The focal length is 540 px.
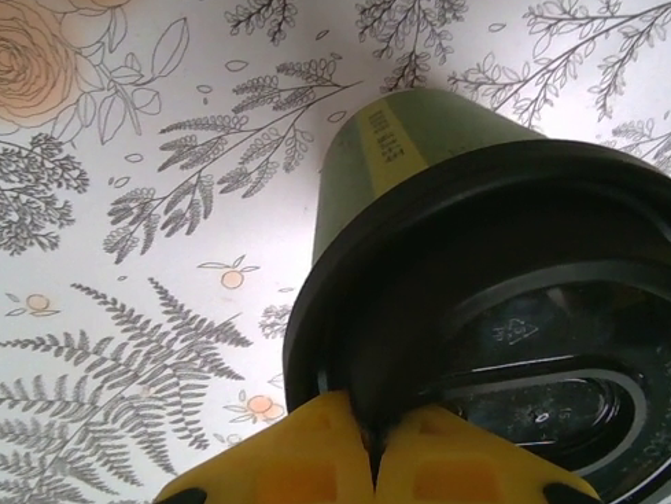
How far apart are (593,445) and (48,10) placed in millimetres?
184

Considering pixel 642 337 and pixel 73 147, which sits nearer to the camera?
pixel 642 337

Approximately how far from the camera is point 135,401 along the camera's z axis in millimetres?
239

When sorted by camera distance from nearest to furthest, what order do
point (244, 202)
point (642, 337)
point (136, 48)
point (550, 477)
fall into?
1. point (550, 477)
2. point (642, 337)
3. point (136, 48)
4. point (244, 202)

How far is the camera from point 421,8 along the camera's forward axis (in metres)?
0.169

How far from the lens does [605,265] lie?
72 millimetres

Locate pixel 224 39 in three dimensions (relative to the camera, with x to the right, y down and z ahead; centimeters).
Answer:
(-3.5, -6.8, 16.9)

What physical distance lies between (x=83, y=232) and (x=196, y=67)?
0.074 meters

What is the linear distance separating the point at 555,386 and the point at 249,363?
163 mm

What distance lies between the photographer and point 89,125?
0.179 metres

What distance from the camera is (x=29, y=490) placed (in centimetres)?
25.9

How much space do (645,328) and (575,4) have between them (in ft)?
0.436

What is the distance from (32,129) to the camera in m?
0.178

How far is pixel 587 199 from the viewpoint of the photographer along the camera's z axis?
3.22 inches

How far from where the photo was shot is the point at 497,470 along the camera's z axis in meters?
0.069

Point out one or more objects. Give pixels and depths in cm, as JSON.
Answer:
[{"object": "black lid", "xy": [538, 313], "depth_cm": 8.2}]

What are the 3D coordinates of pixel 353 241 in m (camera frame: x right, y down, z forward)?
(0.003, -0.002, 0.083)

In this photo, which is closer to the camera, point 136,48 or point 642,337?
point 642,337
